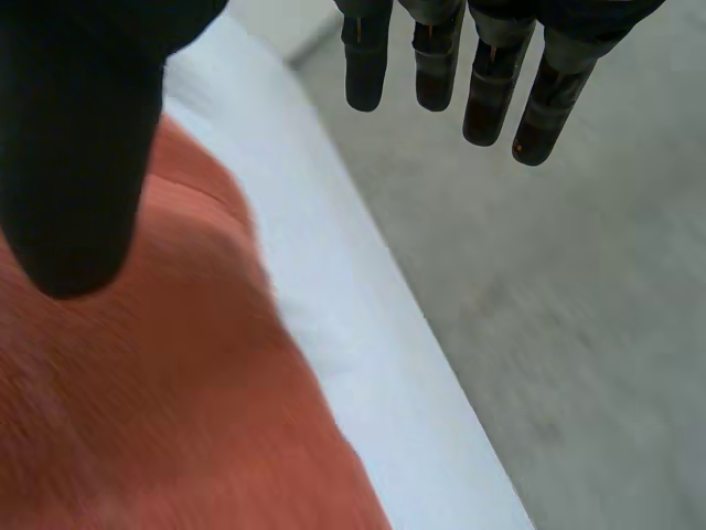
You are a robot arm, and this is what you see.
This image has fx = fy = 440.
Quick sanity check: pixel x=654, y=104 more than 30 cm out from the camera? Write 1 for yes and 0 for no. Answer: 1
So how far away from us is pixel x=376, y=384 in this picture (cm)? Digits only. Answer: 42.8
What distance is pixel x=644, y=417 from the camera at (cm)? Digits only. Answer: 49.1
